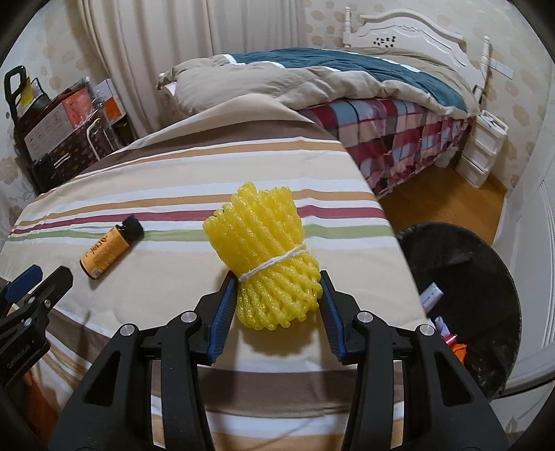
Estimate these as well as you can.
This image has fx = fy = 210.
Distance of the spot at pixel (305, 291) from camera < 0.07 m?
No
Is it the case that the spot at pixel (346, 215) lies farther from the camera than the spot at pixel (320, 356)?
Yes
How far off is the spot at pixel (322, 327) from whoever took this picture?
0.113 m
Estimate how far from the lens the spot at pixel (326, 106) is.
0.389 m
